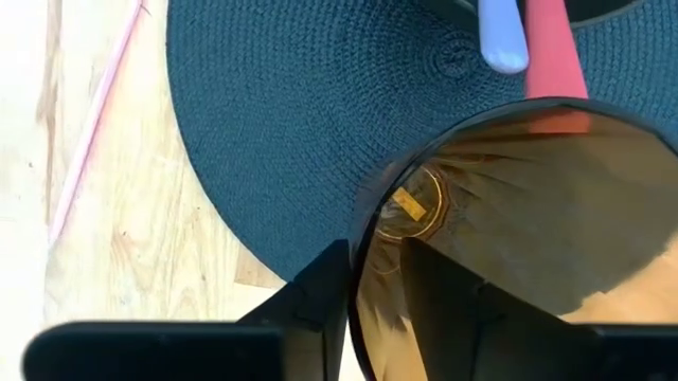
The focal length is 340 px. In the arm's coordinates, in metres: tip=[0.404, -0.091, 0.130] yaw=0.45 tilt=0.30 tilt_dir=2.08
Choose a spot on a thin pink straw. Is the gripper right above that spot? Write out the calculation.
Thin pink straw: at (76, 167)
Spot straight below the gripper: (358, 208)
Error right in the image: about -0.200 m
Error up in the image: about 0.028 m
Image right, in the arm's axes = (cos(yaw), sin(yaw)) = (cos(0.45), sin(0.45)) = (0.900, 0.435)
Image up, in the arm's axes = (-sin(yaw), cos(yaw)) = (-0.435, 0.900)
Move = error right * image right + error up * image up = -0.200 * (0.900, 0.435) + 0.028 * (-0.435, 0.900) = (-0.192, -0.062) m
Goal = tip + move = (0.404, -0.091) + (-0.192, -0.062) = (0.212, -0.153) m
Distance to move = sqrt((-0.192)^2 + (-0.062)^2) = 0.202 m
Lined up (within 0.02 m)? 0.202 >= 0.02, so no
